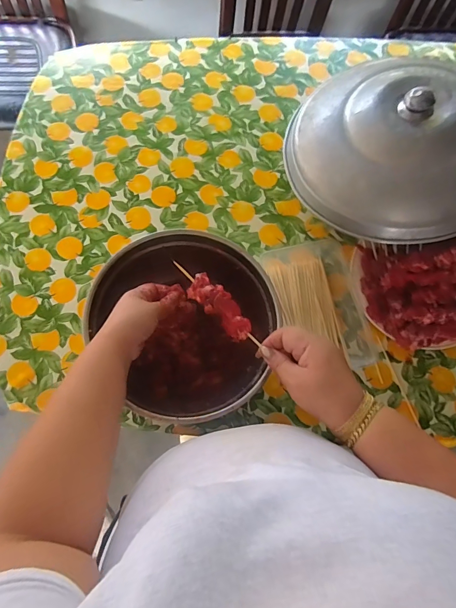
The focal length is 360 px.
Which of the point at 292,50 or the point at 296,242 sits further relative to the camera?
the point at 292,50

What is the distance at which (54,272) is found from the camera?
2.113ft

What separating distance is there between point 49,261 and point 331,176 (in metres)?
0.515

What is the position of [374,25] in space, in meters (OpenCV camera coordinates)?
(0.484, -0.944, 1.341)

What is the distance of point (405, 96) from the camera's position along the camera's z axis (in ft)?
1.941

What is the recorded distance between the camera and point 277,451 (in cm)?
34.5

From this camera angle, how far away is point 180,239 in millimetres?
564

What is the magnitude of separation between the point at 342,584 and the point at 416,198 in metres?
0.556

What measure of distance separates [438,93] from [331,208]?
0.216 metres

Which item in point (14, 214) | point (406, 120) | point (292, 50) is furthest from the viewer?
point (292, 50)

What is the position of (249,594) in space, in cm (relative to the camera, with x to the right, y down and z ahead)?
(1.0, 14.3, 17.6)

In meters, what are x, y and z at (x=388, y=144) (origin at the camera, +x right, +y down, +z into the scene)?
(0.236, -0.237, 0.587)

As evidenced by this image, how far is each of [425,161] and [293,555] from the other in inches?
22.55

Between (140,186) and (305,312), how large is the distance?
405 millimetres

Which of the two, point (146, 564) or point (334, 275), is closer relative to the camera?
point (146, 564)

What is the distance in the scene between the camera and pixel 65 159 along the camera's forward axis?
0.715 m

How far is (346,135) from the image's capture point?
2.008 ft

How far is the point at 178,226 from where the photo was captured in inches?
27.93

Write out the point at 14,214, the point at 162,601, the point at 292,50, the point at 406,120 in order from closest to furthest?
the point at 162,601 < the point at 406,120 < the point at 14,214 < the point at 292,50

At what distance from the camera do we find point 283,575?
0.609 feet

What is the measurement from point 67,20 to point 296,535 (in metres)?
1.558

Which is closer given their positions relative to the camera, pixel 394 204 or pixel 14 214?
pixel 394 204

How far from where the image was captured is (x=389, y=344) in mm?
694
